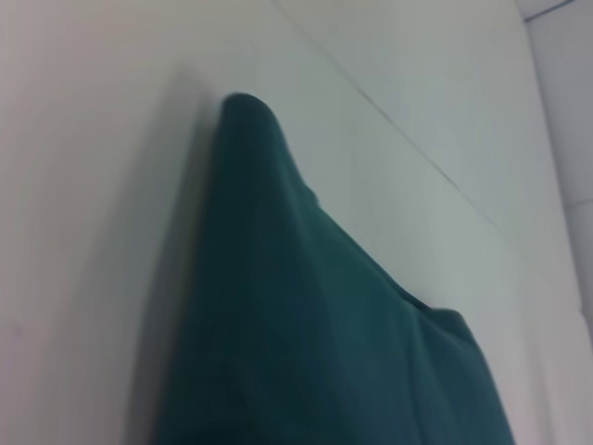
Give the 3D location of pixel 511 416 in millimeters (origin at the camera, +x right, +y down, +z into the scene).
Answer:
(185, 159, 476)

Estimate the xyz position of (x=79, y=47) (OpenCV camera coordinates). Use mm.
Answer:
(-79, -67, 214)

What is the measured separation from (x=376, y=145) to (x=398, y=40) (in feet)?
0.479

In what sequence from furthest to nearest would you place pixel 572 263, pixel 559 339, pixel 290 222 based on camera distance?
pixel 572 263 > pixel 559 339 > pixel 290 222

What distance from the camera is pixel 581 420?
2.141 feet

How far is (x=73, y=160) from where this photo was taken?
0.652 ft

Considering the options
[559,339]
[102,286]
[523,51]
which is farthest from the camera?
[523,51]

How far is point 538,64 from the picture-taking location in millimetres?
1046

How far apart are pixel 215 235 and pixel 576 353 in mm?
648

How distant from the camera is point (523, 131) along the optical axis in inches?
32.65

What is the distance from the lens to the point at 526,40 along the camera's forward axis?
1.064 m

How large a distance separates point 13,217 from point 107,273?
0.117 feet

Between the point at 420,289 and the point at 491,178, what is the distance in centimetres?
27.5

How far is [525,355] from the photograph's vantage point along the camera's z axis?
55.2 cm

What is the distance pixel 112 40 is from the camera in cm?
22.9

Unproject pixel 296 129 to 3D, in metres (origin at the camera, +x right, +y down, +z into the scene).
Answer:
(0.003, -0.056, 0.324)

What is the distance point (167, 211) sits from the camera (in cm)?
22.7

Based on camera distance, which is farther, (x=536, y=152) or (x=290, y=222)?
(x=536, y=152)

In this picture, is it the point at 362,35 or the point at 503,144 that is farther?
the point at 503,144

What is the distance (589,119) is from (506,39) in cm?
20.5

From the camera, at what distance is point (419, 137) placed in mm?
479

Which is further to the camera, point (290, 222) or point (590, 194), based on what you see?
point (590, 194)

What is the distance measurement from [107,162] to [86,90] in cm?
2.8
